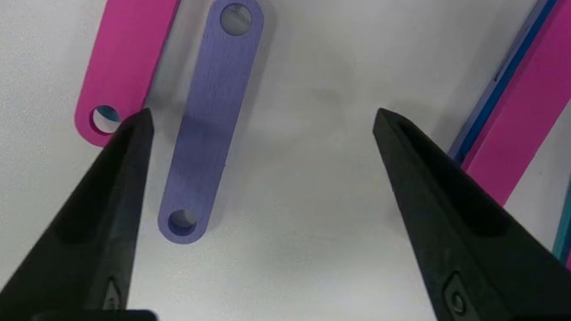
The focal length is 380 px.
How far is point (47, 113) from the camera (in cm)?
13.1
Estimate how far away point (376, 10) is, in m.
0.128
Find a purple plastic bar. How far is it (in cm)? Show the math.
Location: (226, 51)
Opposite edges: (184, 111), (235, 124)
Apparent size = √((235 − 184)² + (124 − 111)²) = 53 px
Real size ≈ 1.7 cm
Distance = focal length × real size / apparent size = 380 × 1.7 / 53 = 12.2 cm
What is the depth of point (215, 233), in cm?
14.4
